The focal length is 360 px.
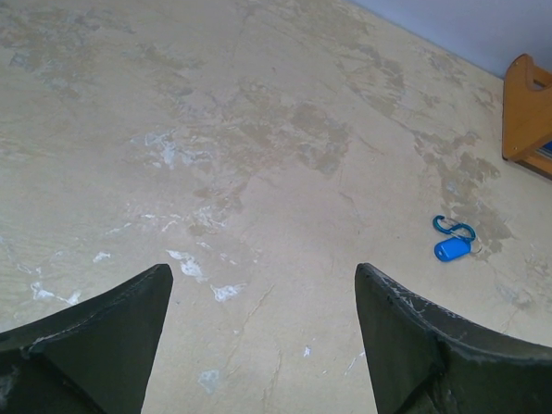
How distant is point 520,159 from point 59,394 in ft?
1.76

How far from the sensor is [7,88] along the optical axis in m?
0.34

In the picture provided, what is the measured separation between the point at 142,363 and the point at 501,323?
389mm

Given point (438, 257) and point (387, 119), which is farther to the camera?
point (387, 119)

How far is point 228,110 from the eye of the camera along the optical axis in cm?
39.1

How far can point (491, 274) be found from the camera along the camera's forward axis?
39.4cm

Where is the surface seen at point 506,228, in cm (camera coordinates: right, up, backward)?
(27.9, -2.6, -42.7)

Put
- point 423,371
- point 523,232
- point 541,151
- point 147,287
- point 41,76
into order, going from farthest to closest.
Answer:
point 541,151 > point 523,232 > point 41,76 > point 147,287 > point 423,371

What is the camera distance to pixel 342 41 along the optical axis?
485 millimetres

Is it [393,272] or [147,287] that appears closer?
[147,287]

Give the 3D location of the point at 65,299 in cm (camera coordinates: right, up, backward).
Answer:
(-16.5, -7.2, -28.1)

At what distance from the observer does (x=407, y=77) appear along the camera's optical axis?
490 mm

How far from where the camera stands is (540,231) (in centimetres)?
44.0

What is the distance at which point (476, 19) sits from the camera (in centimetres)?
52.1

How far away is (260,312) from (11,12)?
0.39 metres

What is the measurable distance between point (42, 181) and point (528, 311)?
506mm

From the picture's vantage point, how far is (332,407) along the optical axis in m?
0.30

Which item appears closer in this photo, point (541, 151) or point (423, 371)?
point (423, 371)

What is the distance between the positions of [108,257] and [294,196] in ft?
0.59

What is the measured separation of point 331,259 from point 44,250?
9.79 inches

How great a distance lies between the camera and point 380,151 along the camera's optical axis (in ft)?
1.39

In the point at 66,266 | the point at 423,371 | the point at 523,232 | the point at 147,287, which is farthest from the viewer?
the point at 523,232

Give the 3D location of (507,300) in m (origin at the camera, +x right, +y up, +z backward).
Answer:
(0.254, -0.103, -0.386)
